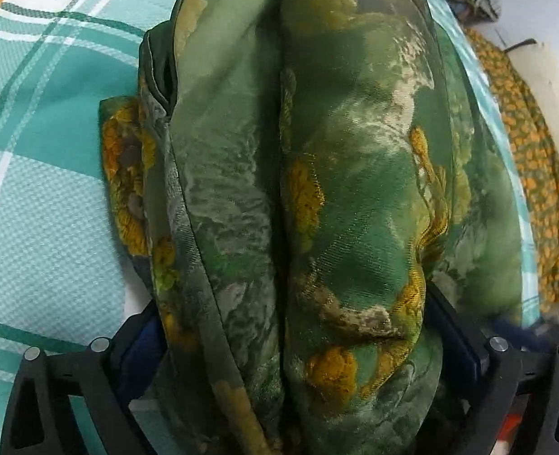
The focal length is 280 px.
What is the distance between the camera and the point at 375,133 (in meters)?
0.064

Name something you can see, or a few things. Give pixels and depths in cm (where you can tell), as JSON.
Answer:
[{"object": "teal checked bedsheet", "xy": [29, 178]}, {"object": "green floral garment", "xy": [299, 188], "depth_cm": 7.1}]

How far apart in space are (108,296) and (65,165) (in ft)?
0.212

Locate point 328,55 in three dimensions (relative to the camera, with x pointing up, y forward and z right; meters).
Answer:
(0.048, 0.067, 0.013)

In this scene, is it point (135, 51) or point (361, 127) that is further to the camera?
point (135, 51)

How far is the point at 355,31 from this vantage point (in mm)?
64

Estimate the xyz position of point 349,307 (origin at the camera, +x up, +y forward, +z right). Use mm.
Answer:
(-19, 63, 16)

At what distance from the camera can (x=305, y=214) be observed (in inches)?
2.79

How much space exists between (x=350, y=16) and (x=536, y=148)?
1278mm

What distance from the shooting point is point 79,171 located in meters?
0.107

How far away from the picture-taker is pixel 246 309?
7.6 centimetres

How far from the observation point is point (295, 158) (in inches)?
2.85

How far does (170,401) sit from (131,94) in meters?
0.149

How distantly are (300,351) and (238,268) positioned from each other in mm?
29

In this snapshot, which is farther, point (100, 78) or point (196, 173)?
point (100, 78)

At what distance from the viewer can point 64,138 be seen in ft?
0.333

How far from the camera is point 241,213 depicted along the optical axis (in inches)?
3.08
